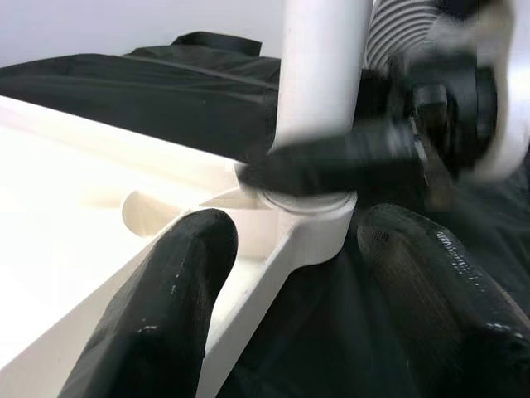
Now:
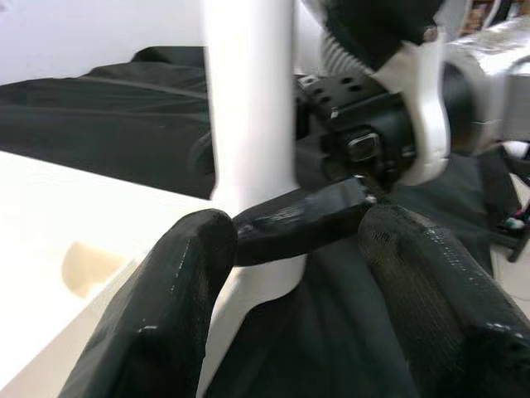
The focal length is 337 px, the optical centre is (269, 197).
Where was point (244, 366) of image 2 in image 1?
[284, 323]
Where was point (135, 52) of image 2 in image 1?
[176, 36]
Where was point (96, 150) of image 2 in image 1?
[139, 120]
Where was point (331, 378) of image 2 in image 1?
[372, 343]
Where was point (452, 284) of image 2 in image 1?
on the gripper
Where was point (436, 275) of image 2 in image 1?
on the gripper
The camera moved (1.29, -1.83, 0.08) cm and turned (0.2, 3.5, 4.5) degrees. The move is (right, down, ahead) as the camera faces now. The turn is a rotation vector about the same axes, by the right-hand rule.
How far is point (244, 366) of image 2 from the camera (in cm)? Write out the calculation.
In image 1: (284, 323)
Lens distortion: small
Without the rotation = (284, 323) rotated by (-0.2, -3.5, -4.5) degrees = (273, 323)
Parallax in y = 323 − 366 = -43 px
Pixels from centre = 323 − 197 = 126 px
Depth = (focal length × move down − pixels from centre × move ahead) ÷ parallax = (337 × (-1.83) − 126 × 0.08) ÷ (-43) = (-616.71 − 10.08) ÷ (-43) = -626.79 ÷ (-43) = 14.6 cm
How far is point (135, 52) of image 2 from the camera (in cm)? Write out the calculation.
In image 1: (176, 36)
Lens distortion: small
Without the rotation = (176, 36) rotated by (-0.2, -3.5, -4.5) degrees = (141, 43)
Parallax in y = 43 − 52 = -9 px, too small to triangulate
Depth ≈ 65.8 cm
